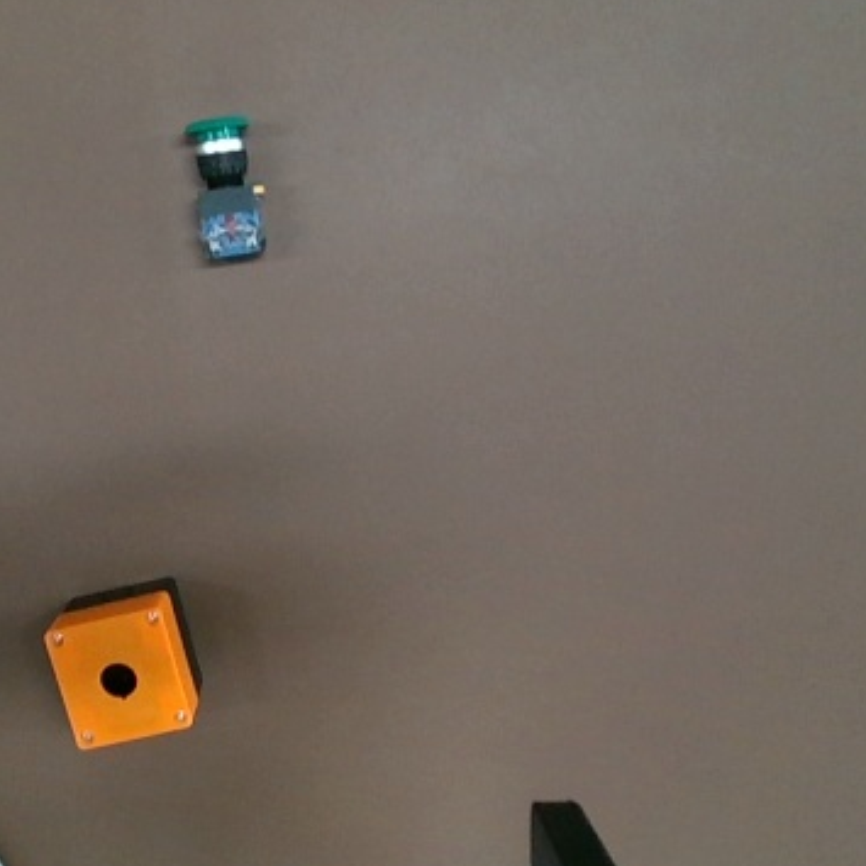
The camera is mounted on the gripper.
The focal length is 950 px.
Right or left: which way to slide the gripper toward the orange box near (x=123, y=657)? Left.
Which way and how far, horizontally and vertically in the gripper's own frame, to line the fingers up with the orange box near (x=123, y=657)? 4 inches to the left, 4 inches down.
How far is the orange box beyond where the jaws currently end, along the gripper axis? 15 inches.
